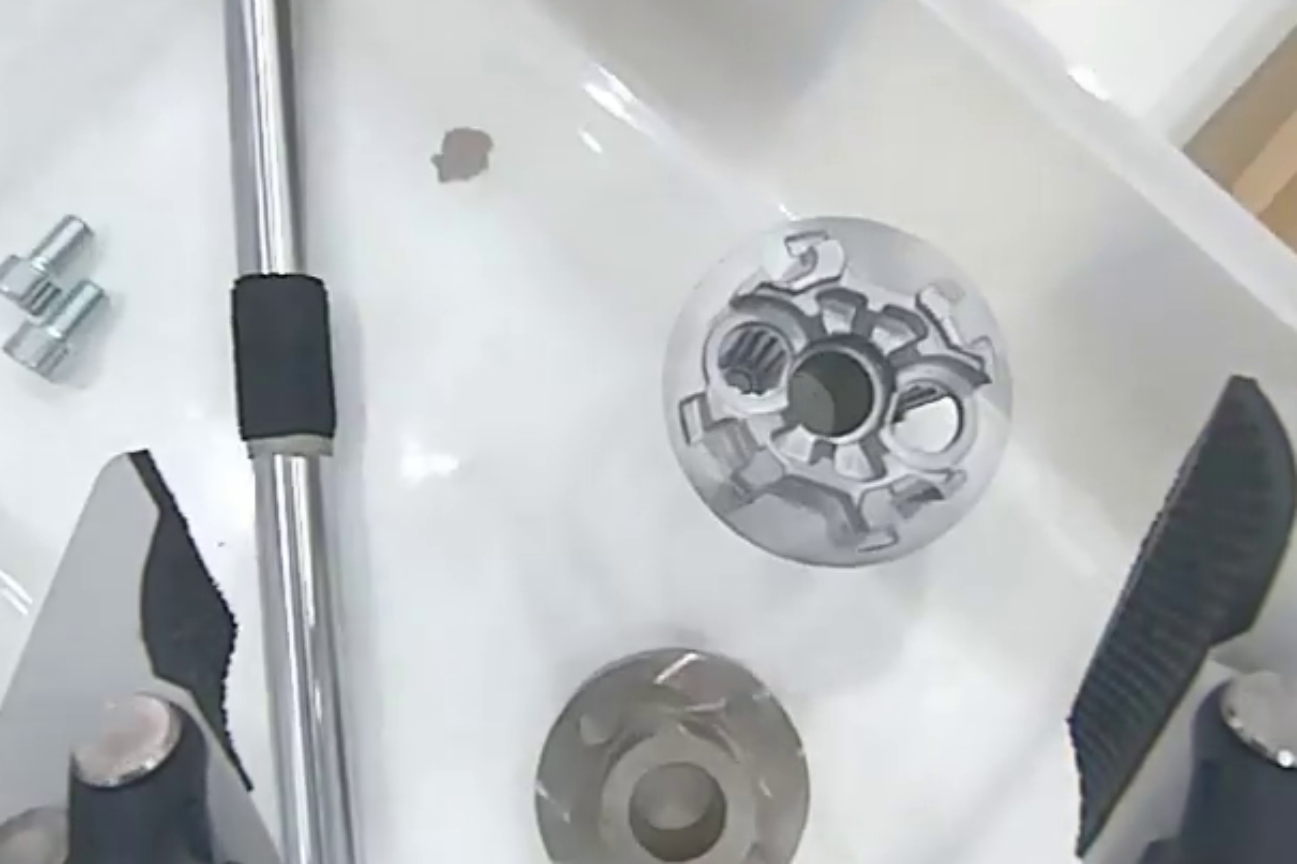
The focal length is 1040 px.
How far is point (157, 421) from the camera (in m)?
0.22
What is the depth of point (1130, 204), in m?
0.16
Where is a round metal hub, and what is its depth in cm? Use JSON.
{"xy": [672, 785], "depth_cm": 21.0}
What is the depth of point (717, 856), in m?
0.21
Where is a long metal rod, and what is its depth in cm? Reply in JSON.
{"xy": [318, 824], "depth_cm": 20.4}
